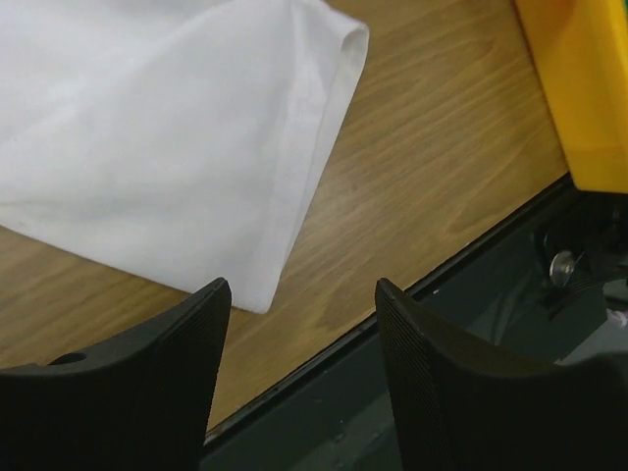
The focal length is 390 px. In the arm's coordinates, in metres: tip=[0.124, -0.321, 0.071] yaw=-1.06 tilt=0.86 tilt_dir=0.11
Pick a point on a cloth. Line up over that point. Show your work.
Cloth: at (169, 128)
Going straight down, the gripper lands at: (259, 266)
Error right in the image: about -0.042 m
Error up in the image: about 0.067 m
Image right, in the arm's axes = (cos(yaw), sin(yaw)) = (cos(-1.06), sin(-1.06)) = (0.489, -0.872)
Image up, in the arm's axes = (-sin(yaw), cos(yaw)) = (0.872, 0.489)
Move = error right * image right + error up * image up = -0.042 * (0.489, -0.872) + 0.067 * (0.872, 0.489) = (0.038, 0.069) m
New position = tip + move = (0.124, -0.321) + (0.038, 0.069) = (0.162, -0.252) m
Length of the move = sqrt(0.038^2 + 0.069^2) = 0.079 m
Already lined up (within 0.02 m)? 0.079 >= 0.02, so no
